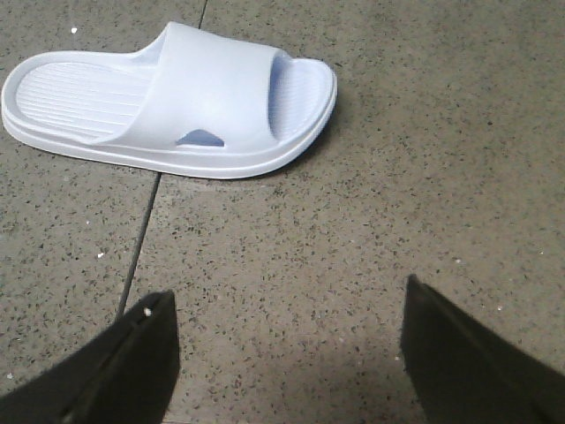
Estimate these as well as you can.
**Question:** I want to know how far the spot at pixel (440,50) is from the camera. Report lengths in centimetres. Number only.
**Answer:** 36.8

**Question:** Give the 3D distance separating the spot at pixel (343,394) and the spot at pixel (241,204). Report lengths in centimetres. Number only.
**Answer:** 13.2

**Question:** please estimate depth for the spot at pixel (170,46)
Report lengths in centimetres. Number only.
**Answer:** 28.5

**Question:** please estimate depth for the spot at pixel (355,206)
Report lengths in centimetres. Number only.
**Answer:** 29.1

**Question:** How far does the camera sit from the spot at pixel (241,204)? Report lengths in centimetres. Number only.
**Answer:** 29.4

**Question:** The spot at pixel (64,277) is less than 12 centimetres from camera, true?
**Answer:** Nope.

